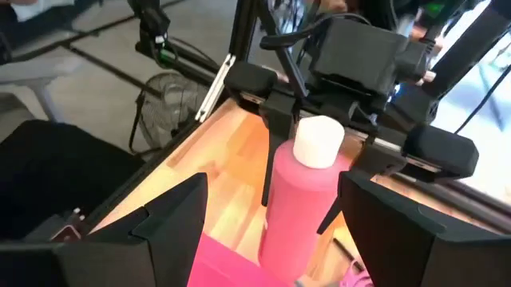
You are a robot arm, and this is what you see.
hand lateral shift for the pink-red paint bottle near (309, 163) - 2.2 cm right
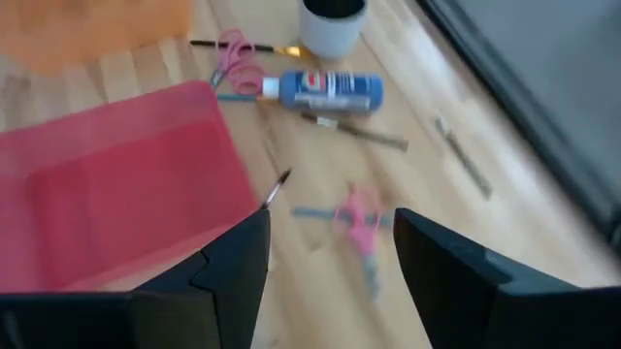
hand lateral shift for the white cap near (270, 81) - 6.3 cm left
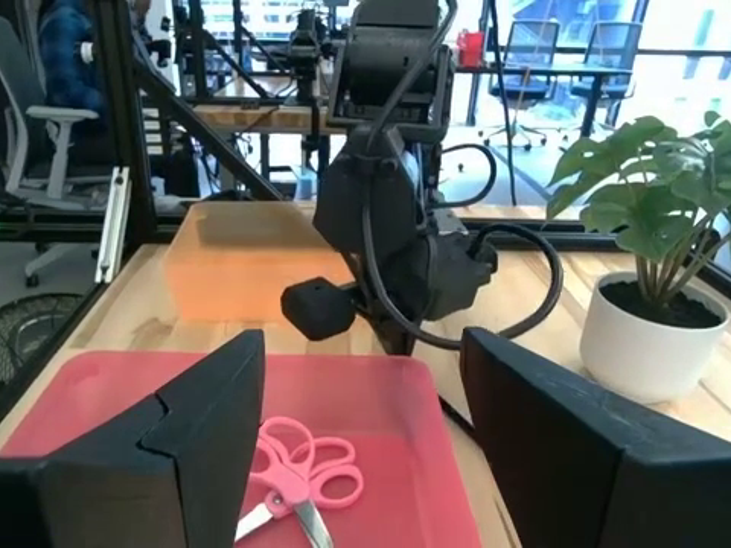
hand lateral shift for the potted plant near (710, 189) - 23.3 cm right
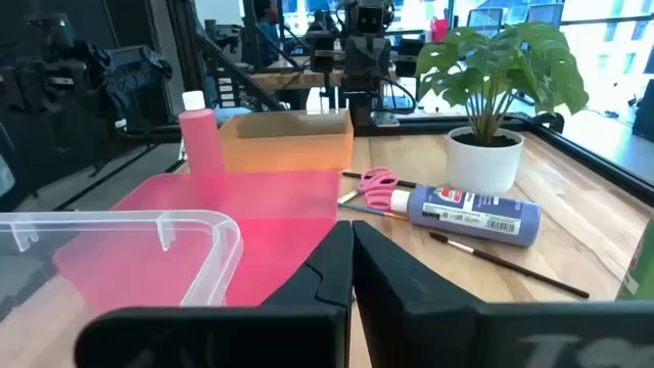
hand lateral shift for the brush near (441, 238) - 12.6 cm right
